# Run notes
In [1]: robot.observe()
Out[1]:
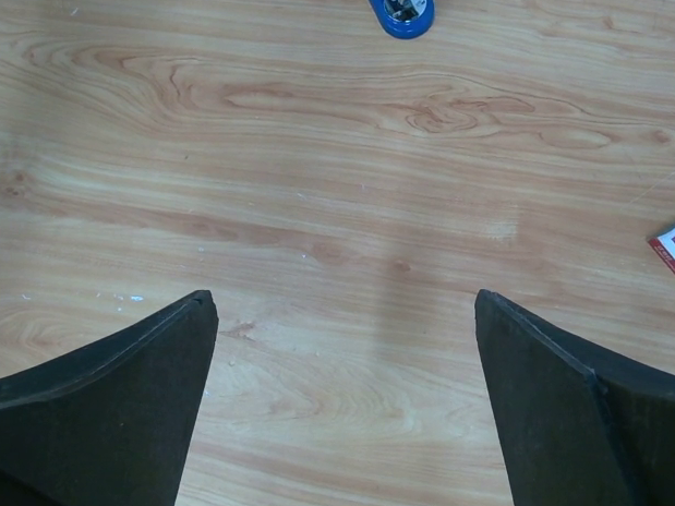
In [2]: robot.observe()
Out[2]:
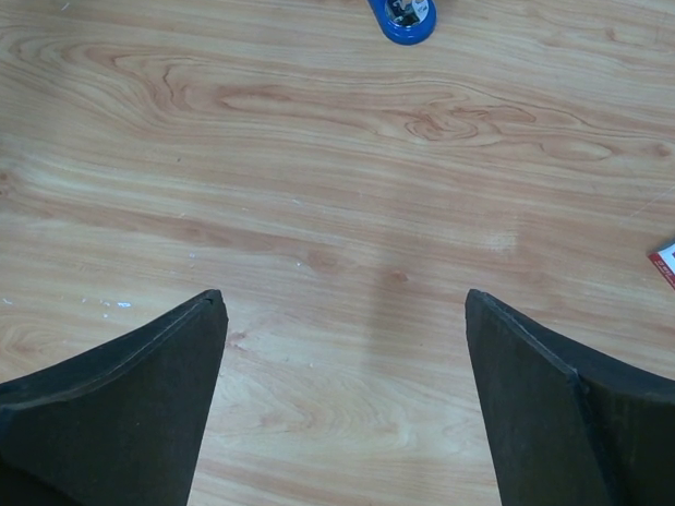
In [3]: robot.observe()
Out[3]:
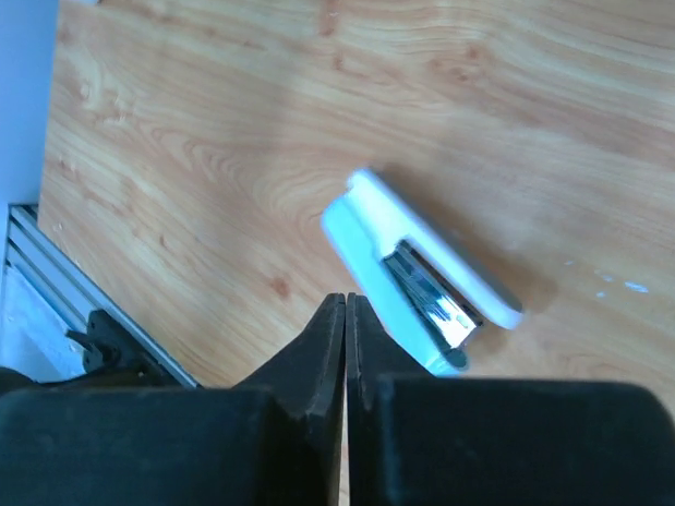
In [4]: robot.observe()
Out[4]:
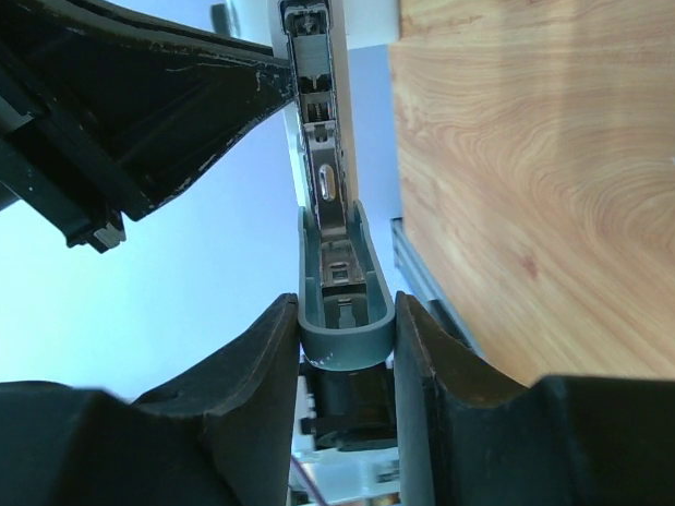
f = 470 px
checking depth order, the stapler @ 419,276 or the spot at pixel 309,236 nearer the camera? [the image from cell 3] stapler @ 419,276
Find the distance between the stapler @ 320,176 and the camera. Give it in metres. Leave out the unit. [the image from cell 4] 0.167
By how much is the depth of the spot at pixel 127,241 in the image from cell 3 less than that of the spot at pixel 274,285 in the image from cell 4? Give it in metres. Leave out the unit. 0.305
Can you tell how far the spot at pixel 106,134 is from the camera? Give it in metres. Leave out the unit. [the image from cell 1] 0.330
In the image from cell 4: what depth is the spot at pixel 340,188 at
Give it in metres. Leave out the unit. 0.166
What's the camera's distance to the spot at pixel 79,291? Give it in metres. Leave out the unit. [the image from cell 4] 0.690
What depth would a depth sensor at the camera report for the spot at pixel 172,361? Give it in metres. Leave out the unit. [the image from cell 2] 0.107
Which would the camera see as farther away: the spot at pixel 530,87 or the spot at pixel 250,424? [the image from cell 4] spot at pixel 530,87
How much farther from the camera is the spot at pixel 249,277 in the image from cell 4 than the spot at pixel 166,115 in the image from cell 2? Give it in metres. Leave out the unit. 0.391
